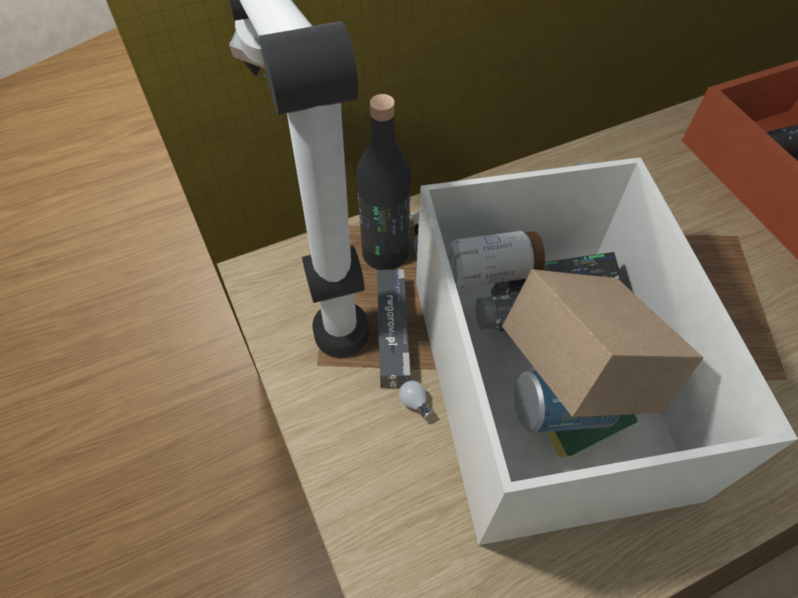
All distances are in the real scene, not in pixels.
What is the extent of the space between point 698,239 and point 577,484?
0.608m

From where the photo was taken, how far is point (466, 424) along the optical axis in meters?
0.730

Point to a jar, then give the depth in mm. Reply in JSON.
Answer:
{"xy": [496, 258], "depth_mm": 793}

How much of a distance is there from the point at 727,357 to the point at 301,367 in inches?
21.66

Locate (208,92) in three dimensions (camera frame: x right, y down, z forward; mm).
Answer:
(-316, -343, 1034)

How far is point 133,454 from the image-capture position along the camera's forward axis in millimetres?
1698

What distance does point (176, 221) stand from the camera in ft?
7.079

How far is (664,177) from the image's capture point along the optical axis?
112.0 centimetres

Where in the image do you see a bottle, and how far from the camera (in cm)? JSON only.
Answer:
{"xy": [383, 191], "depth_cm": 84.9}

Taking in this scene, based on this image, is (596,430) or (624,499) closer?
(624,499)

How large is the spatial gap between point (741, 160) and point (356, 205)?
2.520 ft

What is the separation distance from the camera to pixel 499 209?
857 mm

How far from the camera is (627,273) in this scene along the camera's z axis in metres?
0.900

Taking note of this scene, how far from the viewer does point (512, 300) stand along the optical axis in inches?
31.41

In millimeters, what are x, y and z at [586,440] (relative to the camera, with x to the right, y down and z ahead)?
(240, 181, 799)

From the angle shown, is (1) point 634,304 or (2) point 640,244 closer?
(1) point 634,304

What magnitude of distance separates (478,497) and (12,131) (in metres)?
2.470

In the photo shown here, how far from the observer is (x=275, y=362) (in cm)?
90.9

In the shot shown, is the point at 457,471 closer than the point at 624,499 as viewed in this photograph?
No
